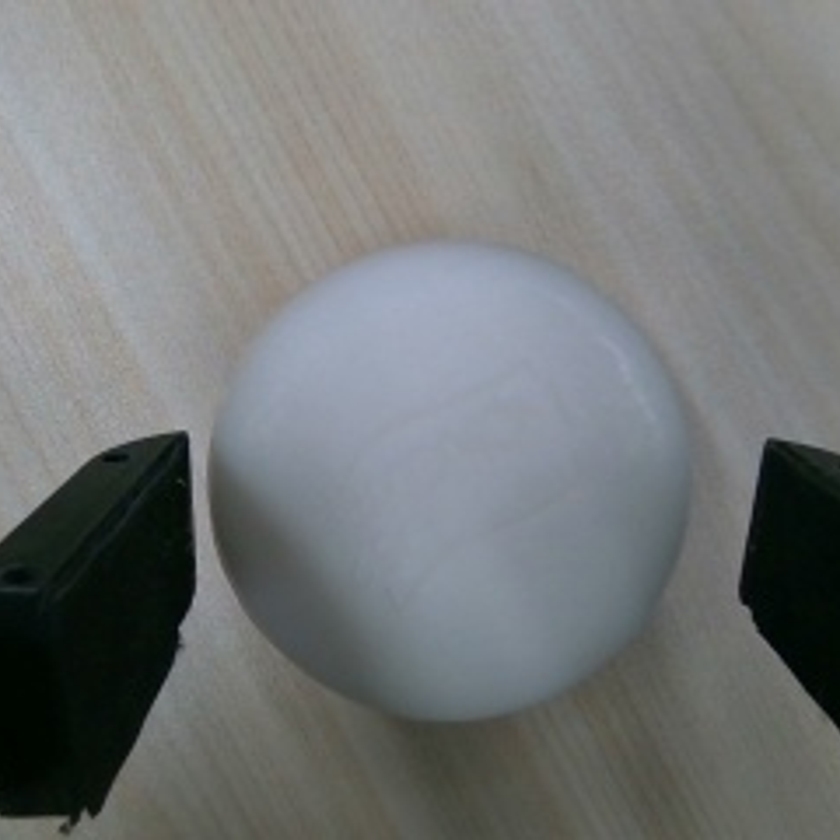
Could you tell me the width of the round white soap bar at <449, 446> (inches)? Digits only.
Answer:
2.5
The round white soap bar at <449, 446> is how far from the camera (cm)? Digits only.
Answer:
9.7
